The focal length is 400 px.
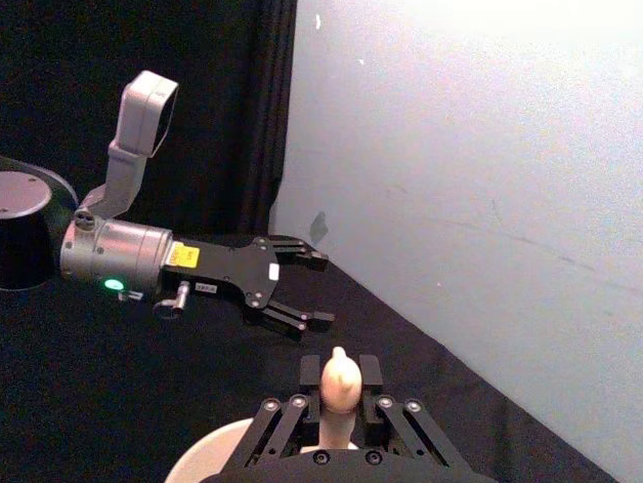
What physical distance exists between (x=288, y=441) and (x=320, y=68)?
80.7 cm

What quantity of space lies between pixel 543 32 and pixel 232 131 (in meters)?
0.679

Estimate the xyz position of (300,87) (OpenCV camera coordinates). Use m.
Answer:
(-0.046, -0.340, 0.888)

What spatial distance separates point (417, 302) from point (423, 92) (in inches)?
12.05

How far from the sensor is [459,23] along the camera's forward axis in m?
0.523

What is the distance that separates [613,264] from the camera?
380 mm

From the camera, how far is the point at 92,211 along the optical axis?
0.298 meters

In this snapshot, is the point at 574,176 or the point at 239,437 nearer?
the point at 239,437

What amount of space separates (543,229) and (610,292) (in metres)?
0.090

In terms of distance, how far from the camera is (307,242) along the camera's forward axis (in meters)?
0.880

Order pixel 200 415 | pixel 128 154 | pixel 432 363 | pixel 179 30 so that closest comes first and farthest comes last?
pixel 128 154 < pixel 200 415 < pixel 432 363 < pixel 179 30

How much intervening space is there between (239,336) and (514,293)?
33.1 centimetres

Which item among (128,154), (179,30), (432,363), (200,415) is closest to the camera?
(128,154)

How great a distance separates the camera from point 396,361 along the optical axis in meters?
0.498

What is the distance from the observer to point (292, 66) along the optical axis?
3.003 feet

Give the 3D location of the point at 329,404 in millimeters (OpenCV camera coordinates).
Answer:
(3, 60, 149)

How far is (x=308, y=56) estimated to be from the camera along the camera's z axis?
85.3cm

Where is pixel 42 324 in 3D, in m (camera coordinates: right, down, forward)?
(-0.312, 0.093, 0.447)

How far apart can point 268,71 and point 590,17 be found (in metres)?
0.654

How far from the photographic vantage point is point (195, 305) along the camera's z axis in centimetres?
54.7

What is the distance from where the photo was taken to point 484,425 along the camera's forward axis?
0.413 metres

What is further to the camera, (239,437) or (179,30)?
(179,30)

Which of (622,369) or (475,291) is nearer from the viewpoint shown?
(622,369)
